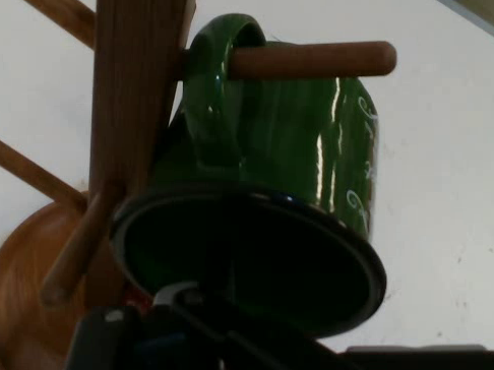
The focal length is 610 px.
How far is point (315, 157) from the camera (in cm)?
18.4
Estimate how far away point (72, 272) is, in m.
0.189
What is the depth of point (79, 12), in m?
0.169
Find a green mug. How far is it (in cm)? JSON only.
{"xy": [236, 169], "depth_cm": 17.7}
